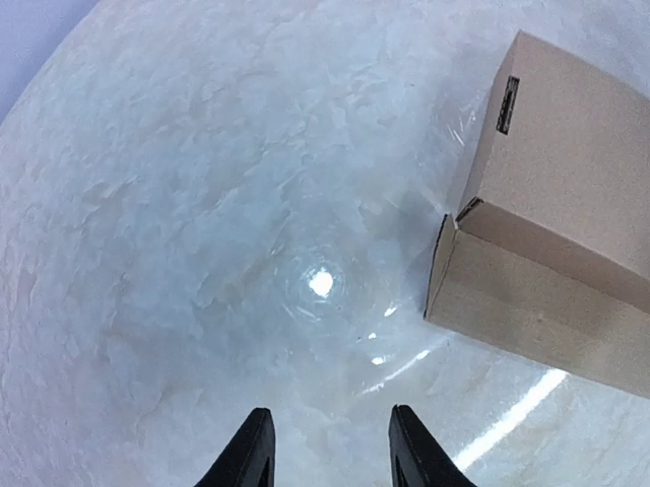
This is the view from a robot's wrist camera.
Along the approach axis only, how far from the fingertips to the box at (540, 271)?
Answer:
About 8.1 centimeters.
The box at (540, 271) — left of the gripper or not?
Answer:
no
